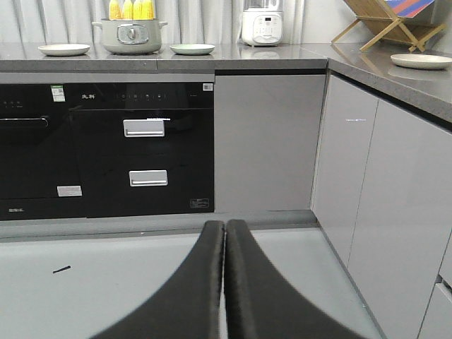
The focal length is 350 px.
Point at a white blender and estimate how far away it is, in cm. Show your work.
Location: (263, 14)
Edges: (242, 22), (282, 22)
Span in pixels = 282 - 242 = 40 px
Real span ≈ 20.3 cm
Depth = focal length · real span / span in pixels = 350 · 20.3 / 40 = 177.6 cm
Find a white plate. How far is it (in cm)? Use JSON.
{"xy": [422, 61], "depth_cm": 114.3}
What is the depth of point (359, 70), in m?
1.152
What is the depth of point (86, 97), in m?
1.402
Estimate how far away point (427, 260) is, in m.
0.830
